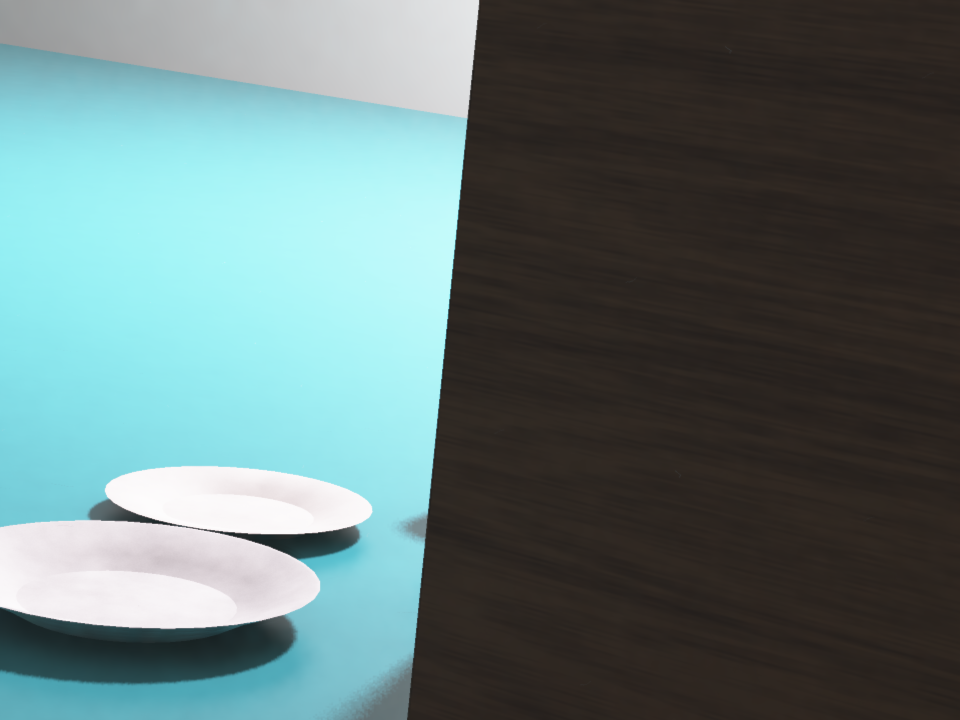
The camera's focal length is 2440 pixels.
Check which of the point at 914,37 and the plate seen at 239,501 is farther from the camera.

the plate seen at 239,501

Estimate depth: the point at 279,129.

roughly 4.74 m

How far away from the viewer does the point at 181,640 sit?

roughly 1.45 m

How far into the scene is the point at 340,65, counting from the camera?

roughly 5.65 m

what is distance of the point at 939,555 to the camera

roughly 1.06 m

